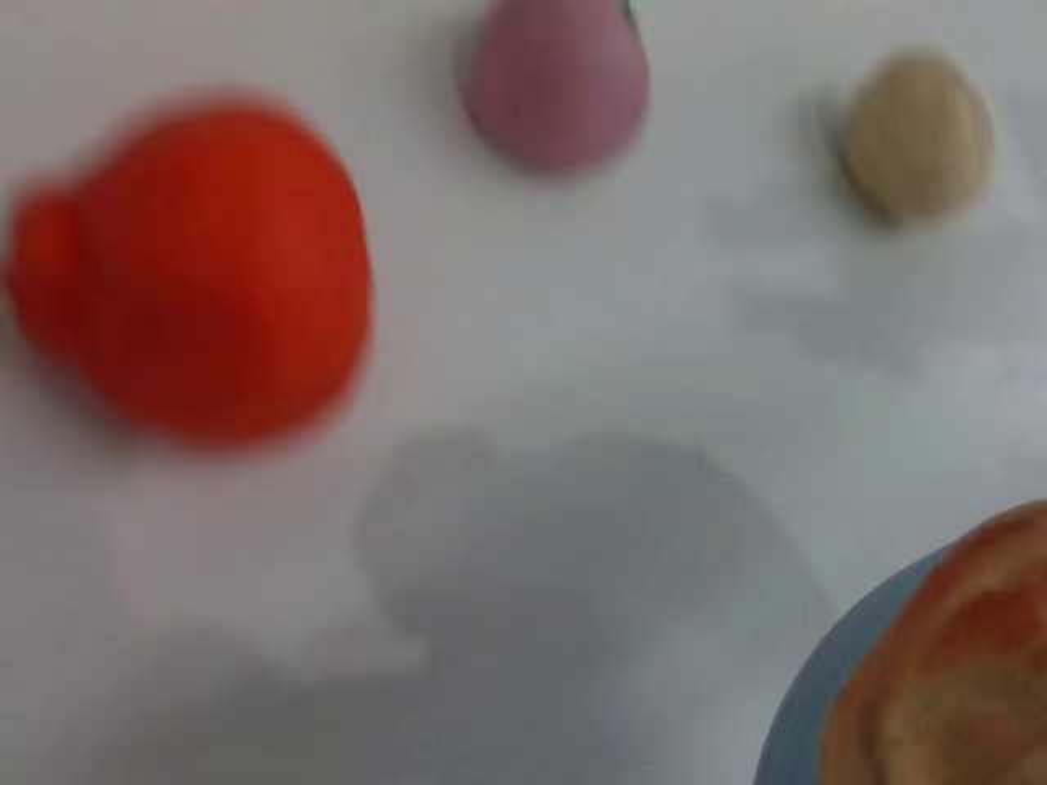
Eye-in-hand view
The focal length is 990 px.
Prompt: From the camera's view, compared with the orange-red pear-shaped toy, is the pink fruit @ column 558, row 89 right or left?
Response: right

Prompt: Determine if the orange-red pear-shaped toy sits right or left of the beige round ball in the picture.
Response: left

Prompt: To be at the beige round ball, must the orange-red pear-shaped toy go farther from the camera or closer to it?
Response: farther

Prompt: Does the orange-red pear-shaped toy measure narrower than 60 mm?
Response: no

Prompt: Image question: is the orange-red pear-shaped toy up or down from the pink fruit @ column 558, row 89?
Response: down

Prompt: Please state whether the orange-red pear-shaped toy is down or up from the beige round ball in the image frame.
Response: down

